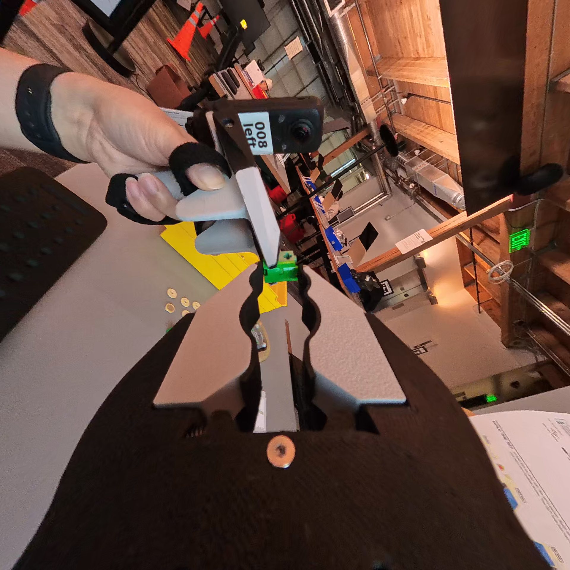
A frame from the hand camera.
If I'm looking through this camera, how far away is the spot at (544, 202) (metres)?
3.12 m
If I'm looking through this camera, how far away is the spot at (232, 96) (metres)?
1.43 m
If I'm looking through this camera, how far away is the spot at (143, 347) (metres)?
0.32 m
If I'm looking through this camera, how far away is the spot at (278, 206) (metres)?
4.91 m
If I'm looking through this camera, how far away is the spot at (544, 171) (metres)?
2.58 m
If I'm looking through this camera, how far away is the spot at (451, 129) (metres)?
4.50 m
